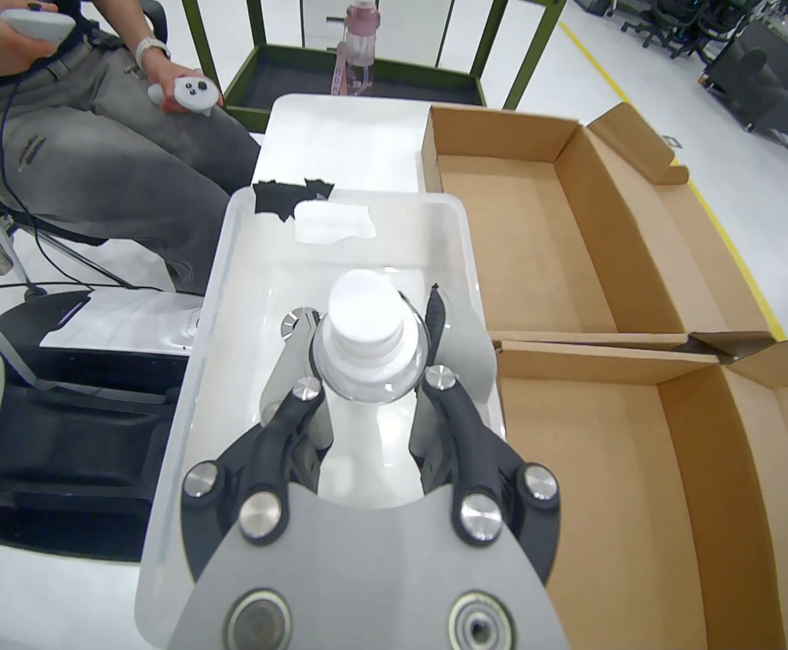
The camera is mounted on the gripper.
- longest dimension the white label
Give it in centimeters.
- close to 7.2 cm
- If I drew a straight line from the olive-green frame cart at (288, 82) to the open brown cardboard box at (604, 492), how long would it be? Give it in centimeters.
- Roughly 108.3 cm.
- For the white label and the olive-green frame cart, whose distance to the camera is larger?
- That would be the olive-green frame cart.
